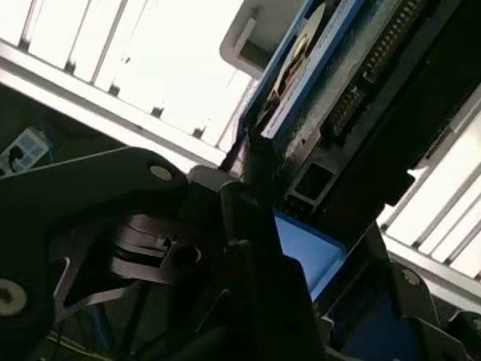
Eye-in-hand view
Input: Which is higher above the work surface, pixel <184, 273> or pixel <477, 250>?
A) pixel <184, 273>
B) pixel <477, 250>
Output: A)
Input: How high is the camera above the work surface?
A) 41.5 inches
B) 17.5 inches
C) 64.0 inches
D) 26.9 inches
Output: B)
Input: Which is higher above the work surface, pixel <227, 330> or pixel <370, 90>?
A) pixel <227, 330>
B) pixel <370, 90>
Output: A)
